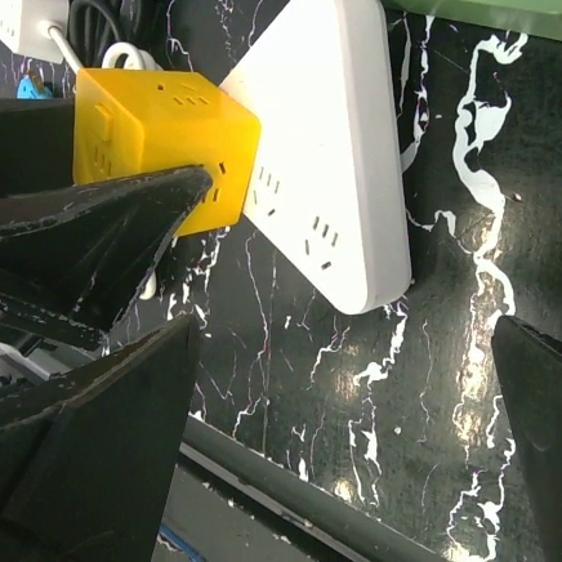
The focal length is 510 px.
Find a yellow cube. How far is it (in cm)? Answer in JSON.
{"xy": [160, 137], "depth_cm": 20.4}
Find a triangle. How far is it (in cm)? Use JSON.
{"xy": [321, 137], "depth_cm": 20.5}
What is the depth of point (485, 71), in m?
0.205
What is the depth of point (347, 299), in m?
0.214
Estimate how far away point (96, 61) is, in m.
0.346
